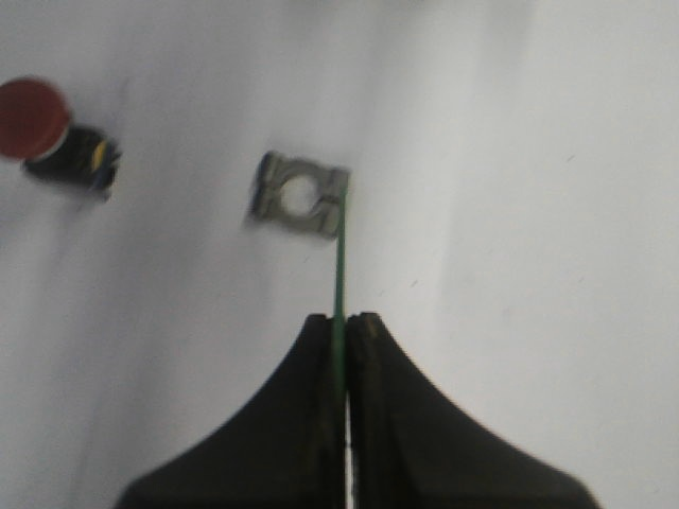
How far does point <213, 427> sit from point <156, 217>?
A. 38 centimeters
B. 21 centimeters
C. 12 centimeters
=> C
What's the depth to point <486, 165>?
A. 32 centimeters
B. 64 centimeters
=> A
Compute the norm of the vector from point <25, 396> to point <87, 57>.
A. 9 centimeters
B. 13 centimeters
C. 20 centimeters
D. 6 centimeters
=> C
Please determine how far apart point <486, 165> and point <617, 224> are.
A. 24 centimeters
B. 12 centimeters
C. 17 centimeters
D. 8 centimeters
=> D
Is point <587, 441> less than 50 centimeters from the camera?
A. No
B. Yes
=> B
